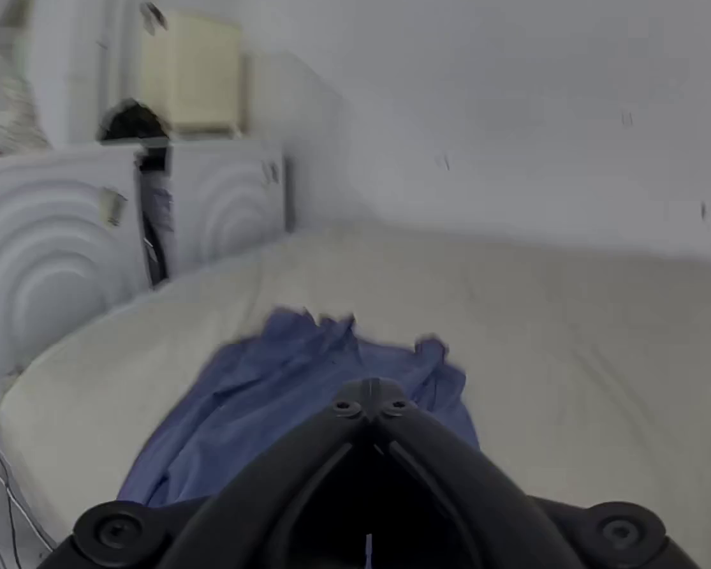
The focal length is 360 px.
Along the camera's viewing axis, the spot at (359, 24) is 45 inches out.
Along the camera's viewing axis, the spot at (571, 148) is 40 inches out.
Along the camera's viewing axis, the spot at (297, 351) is 21 inches out.
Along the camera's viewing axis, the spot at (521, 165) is 43 inches out.
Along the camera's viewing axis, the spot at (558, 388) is 18 inches out.
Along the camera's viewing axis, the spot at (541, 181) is 43 inches out.
